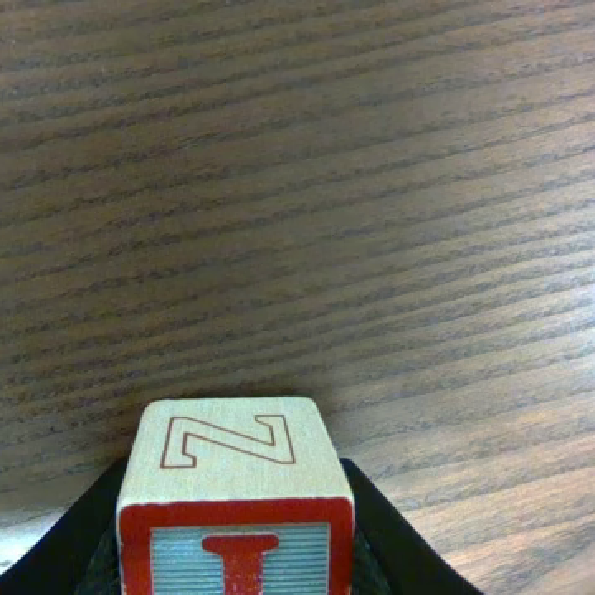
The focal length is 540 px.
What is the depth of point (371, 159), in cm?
8.9
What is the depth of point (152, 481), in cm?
6.8
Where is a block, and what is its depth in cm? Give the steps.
Location: (235, 504)
Opposite edges: (119, 495), (351, 495)
Size in the image = 351 − 119 = 232 px
True size ≈ 2.9 cm
Distance = focal length × true size / size in the image = 540 × 2.9 / 232 = 6.8 cm
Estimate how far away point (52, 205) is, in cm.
8.3
